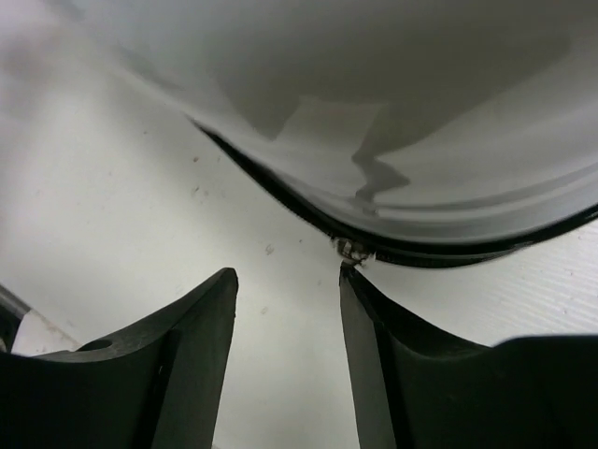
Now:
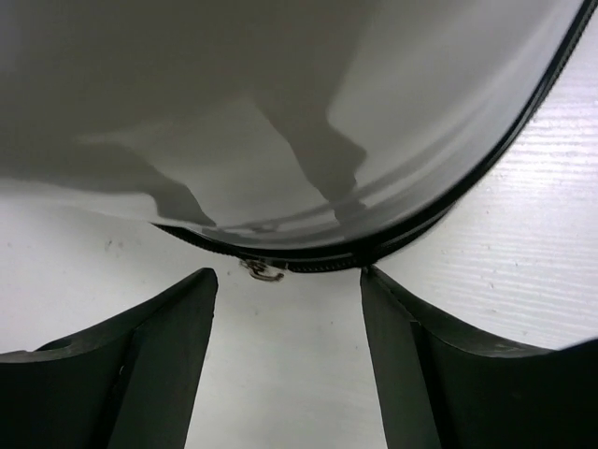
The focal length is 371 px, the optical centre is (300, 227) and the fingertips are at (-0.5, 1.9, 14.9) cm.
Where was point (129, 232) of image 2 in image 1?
[216, 183]
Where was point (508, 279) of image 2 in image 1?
[585, 309]
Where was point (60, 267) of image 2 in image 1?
[149, 201]
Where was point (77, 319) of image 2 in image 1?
[156, 252]
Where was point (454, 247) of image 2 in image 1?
[534, 265]
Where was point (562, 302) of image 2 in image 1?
out of view
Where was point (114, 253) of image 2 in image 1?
[199, 200]
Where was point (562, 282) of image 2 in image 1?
out of view
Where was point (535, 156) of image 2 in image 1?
out of view
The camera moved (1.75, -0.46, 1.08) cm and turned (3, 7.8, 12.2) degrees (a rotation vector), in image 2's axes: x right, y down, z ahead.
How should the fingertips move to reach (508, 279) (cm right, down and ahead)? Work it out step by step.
Match in image 1: (585, 309)
Lens distortion: small, but there's too little parallax to triangulate reliably
Depth ≈ 20.8 cm
Right of the camera = (x − centre x) × depth ÷ focal length = (508 − 300) × 20.8 ÷ 371 = 11.7 cm
Down from the camera = (y − centre y) × depth ÷ focal length = (279 − 227) × 20.8 ÷ 371 = 2.9 cm
From the fingertips = (right, down, depth) − fingertips = (11.7, 2.9, 20.8) − (-0.5, 1.9, 14.9) = (12.2, 1.0, 5.9) cm
If I closed now, would that point be between the fingertips? no
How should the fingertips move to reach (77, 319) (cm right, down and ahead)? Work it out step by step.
Match in image 1: (156, 252)
Lens distortion: small, but there's too little parallax to triangulate reliably
Depth ≈ 29.5 cm
Right of the camera ≈ -18.1 cm
Down from the camera ≈ 7.4 cm
From the fingertips = (right, down, depth) − fingertips = (-18.1, 7.4, 29.5) − (-0.5, 1.9, 14.9) = (-17.6, 5.5, 14.6) cm
If I closed now, would that point be between the fingertips? no
